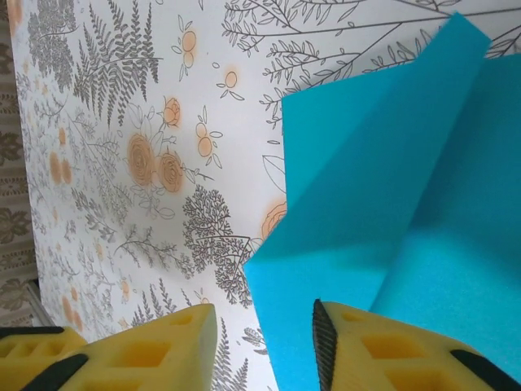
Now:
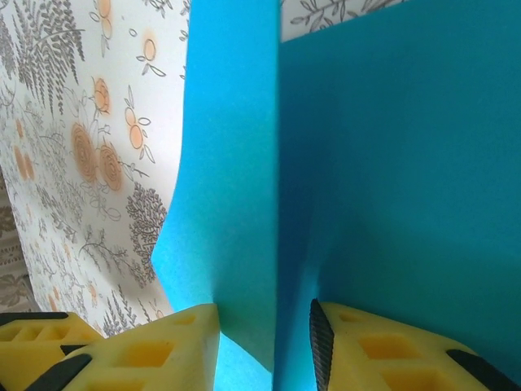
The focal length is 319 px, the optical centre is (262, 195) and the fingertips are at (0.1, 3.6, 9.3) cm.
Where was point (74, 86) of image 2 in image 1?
[141, 103]
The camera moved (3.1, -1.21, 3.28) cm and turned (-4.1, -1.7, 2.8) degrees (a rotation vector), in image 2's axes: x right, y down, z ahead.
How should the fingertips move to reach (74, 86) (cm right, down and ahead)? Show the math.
Same point in image 1: (141, 103)
Lens distortion: small
Without the rotation = (141, 103) rotated by (4.1, 1.7, -2.8) degrees = (144, 85)
Disparity in x = 144 - 74 = 70 px
Pixels from centre = 144 - 262 = -118 px
Depth = (focal length * move right - pixels from centre * move ahead) / disparity = (319 * 3.1 - (-118) * 3.28) / 70 = (988.9 - (-387.04)) / 70 = 1375.94 / 70 = 19.7 cm
Right of the camera ≈ -11.8 cm
Down from the camera ≈ -6.8 cm
Offset = (right, down, depth) - fingertips = (-11.8, -6.8, 19.7) - (0.1, 3.6, 9.3) = (-11.9, -10.4, 10.4) cm
Is that point where the fingertips would close? no
